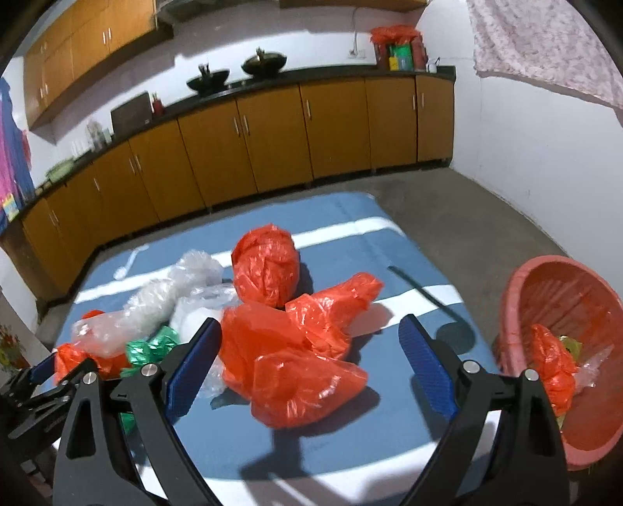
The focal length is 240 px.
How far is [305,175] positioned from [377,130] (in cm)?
57.3

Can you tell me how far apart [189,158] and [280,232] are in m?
1.395

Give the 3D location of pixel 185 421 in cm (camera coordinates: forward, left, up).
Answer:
(13.8, 10.1, -13.6)

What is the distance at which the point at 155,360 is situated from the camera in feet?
0.516

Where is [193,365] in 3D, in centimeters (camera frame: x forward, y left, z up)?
(7.6, 4.4, -4.3)

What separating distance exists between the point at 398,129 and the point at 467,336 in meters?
1.616

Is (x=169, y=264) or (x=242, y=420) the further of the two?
(x=169, y=264)

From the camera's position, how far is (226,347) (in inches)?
4.71

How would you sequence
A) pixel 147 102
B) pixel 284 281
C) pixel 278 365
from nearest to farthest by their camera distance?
pixel 278 365, pixel 284 281, pixel 147 102

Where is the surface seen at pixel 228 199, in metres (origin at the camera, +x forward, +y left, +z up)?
(1.502, 0.545, 0.352)

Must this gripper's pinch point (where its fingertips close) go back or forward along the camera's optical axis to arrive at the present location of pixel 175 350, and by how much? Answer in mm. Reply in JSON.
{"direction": "back", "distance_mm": 52}

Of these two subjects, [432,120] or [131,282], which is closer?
[131,282]

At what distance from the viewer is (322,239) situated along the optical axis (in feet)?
0.966

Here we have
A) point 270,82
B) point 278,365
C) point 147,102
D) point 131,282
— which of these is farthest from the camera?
point 147,102

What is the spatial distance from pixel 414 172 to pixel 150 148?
1.844 m

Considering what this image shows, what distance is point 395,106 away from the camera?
4.270 ft

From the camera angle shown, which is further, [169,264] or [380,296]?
[169,264]

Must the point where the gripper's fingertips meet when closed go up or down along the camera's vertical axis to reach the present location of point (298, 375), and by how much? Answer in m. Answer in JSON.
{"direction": "down", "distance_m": 0.029}

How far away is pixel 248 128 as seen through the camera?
4.110ft

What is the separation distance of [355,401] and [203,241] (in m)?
0.306

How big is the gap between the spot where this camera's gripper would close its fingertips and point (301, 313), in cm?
3.0

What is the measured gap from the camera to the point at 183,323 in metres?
0.167

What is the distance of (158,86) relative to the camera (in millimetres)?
1283

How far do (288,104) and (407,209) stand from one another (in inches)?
36.04

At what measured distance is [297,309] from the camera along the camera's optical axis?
6.31 inches

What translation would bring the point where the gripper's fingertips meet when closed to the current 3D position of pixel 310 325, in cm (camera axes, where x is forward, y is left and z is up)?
(2.3, 0.1, -1.1)

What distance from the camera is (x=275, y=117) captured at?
125.0cm
